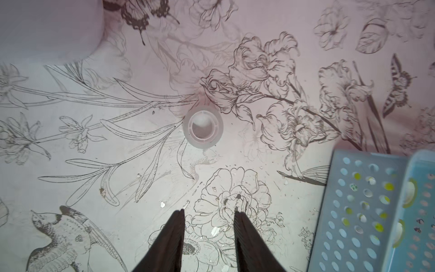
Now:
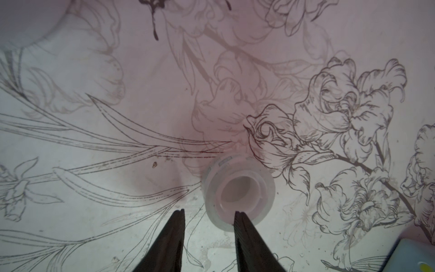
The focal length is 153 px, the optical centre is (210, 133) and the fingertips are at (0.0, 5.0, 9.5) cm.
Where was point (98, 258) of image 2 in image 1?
[129, 175]
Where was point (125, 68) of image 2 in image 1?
[131, 62]
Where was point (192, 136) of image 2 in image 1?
[171, 93]
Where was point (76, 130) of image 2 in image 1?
[110, 97]
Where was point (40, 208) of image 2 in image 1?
[95, 144]
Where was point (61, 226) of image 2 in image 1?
[106, 154]
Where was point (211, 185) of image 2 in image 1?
[187, 119]
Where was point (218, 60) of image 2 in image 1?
[178, 50]
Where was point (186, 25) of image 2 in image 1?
[158, 35]
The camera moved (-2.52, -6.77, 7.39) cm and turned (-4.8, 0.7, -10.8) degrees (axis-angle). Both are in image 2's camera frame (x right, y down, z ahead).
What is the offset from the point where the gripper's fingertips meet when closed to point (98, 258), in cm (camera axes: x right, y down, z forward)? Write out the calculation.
Match in image 1: (129, 175)
Lens distortion: small
Corrected for the turn = (129, 175) rotated by (4.8, -0.7, 10.8) degrees = (123, 146)
Shift in y = 146 - 258 = -112 px
Pixels from centre = 146 - 133 = 13 px
Depth = (focal length * move down - pixels from centre * move ahead) / shift = (153 * (-6.77) - 13 * 7.39) / (-112) = (-1035.81 - 96.07) / (-112) = -1131.88 / (-112) = 10.1 cm
Right of the camera: about -7.4 cm
Down from the camera: about 7.8 cm
From the fingertips = (right, down, depth) - fingertips = (-7.4, 7.8, 10.1) - (0.0, 5.0, 9.5) = (-7.4, 2.8, 0.6) cm
Is that point where the fingertips would close? no
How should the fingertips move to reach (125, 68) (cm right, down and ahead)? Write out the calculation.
Match in image 1: (131, 62)
Lens distortion: small, but non-square pixels can throw off triangulation
Estimated depth: about 8.4 cm
Right of the camera: about -4.7 cm
Down from the camera: about -3.3 cm
From the fingertips = (right, down, depth) - fingertips = (-4.7, -3.3, 8.4) - (0.0, 5.0, 9.5) = (-4.7, -8.3, -1.1) cm
Is that point where the fingertips would close? no
